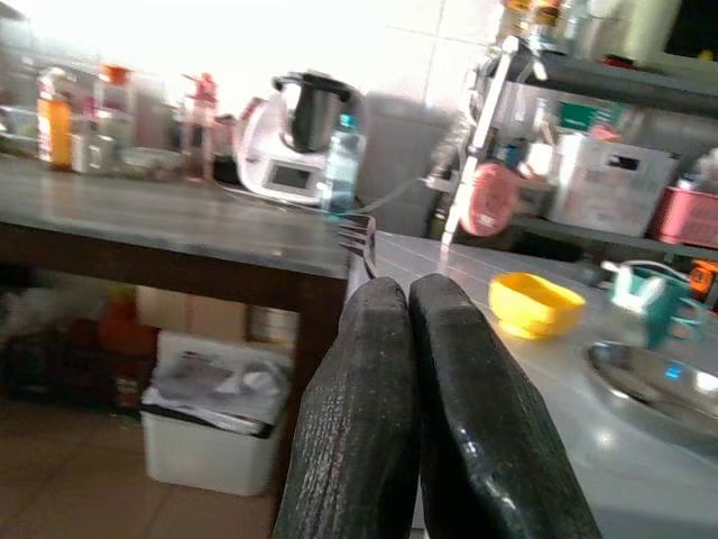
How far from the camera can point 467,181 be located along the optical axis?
95.7 centimetres

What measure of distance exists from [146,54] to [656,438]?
55.17 inches

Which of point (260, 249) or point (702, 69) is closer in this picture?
point (260, 249)

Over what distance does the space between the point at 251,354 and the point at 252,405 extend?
0.591ft

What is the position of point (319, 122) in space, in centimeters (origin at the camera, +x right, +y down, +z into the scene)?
(-9.5, -33.0, 107.4)

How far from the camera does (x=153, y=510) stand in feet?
3.351

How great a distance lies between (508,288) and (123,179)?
34.67 inches

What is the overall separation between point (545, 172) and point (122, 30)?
3.828 feet

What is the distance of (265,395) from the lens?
1.073 metres

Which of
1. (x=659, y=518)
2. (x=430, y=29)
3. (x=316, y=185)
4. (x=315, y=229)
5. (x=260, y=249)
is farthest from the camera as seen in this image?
(x=430, y=29)

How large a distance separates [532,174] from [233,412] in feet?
2.953

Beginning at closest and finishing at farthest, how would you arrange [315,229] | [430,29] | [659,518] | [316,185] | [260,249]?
[659,518], [260,249], [315,229], [316,185], [430,29]

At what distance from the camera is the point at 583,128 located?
3.864ft

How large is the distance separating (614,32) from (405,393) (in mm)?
1138

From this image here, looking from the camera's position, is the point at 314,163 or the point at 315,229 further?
the point at 314,163

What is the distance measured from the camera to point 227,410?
3.354 ft

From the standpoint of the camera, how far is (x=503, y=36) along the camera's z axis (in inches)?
44.24

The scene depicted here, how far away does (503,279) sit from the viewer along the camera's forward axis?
57.8 cm

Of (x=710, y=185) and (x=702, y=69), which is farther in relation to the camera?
(x=710, y=185)

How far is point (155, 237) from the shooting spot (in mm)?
686

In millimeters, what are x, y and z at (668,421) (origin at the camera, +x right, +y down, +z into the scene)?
(250, 129, 362)

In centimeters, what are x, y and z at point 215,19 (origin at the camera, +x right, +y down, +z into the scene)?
(-38.8, -65.6, 121.9)

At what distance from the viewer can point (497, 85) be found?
917 mm
